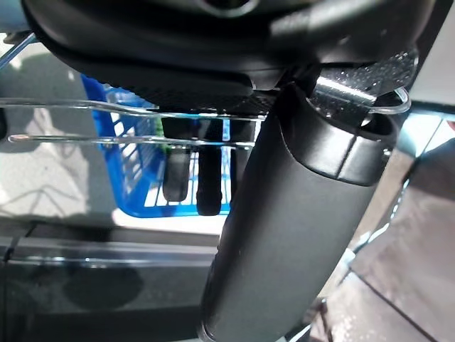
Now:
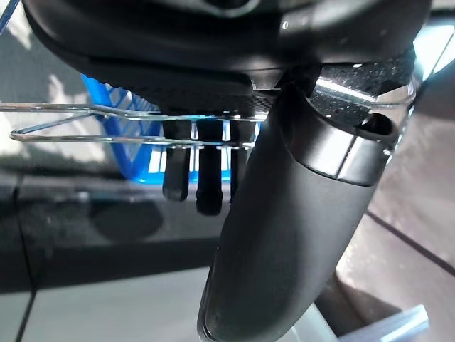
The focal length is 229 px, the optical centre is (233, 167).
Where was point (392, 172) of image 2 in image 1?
[390, 242]
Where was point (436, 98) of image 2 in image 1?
[430, 176]
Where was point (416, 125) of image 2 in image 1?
[410, 198]
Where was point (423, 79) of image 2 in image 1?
[416, 157]
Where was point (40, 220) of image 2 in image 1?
[27, 285]
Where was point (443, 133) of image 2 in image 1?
[439, 210]
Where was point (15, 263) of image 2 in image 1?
out of view
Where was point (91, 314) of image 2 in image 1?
out of view
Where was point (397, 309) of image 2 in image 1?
out of view
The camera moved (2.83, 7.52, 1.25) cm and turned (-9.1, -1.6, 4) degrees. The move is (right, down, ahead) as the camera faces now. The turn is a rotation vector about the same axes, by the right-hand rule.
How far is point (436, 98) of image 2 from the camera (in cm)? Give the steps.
In image 1: (430, 176)
Lens distortion: small
Without the rotation = (430, 176) rotated by (9.1, 1.6, -4) degrees = (443, 125)
Shift in y = 125 - 98 = 27 px
Pixels from centre = 125 - 167 = -42 px
Depth = (focal length * move down - pixels from centre * move ahead) / shift = (229 * 7.52 - (-42) * 1.25) / 27 = (1722.08 - (-52.5)) / 27 = 1774.58 / 27 = 65.7 cm
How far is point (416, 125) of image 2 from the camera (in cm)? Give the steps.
In image 1: (410, 198)
Lens distortion: small
Without the rotation = (410, 198) rotated by (9.1, 1.6, -4) degrees = (420, 149)
Shift in y = 149 - 125 = 24 px
Pixels from centre = 149 - 167 = -18 px
Depth = (focal length * move down - pixels from centre * move ahead) / shift = (229 * 7.52 - (-18) * 1.25) / 24 = (1722.08 - (-22.5)) / 24 = 1744.58 / 24 = 72.7 cm
